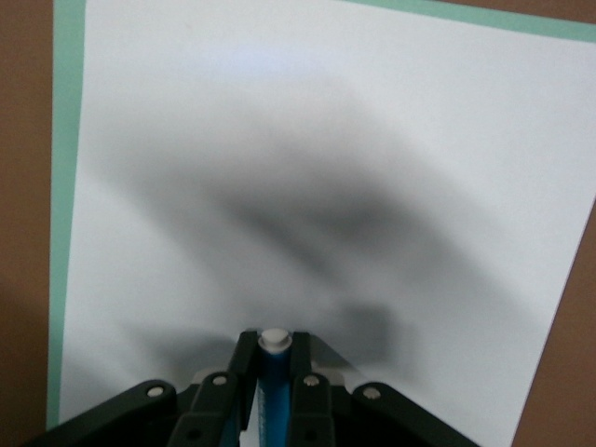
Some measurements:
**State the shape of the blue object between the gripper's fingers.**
It looks like a slim cylinder.

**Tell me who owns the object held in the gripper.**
I can't tell from the photo who owns it.

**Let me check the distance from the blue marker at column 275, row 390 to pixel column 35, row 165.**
0.141 m

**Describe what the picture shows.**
A black gripper holds a blue, marker-like object with a whitish end above a white sheet with green edging behind it, on a brown surface, with blurry shadows cast across the sheet.

